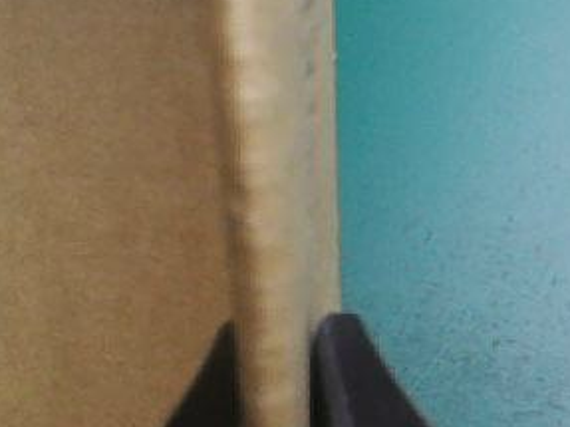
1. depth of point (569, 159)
I'd estimate 454 millimeters.
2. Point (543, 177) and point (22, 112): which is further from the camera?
point (543, 177)
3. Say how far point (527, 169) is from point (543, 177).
That's roughly 8 millimeters.
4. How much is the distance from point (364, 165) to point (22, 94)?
About 315 millimeters, straight-line.
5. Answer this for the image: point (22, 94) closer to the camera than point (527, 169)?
Yep
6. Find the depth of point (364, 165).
Close to 477 millimeters.
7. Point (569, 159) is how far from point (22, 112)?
Straight line: 331 millimeters.
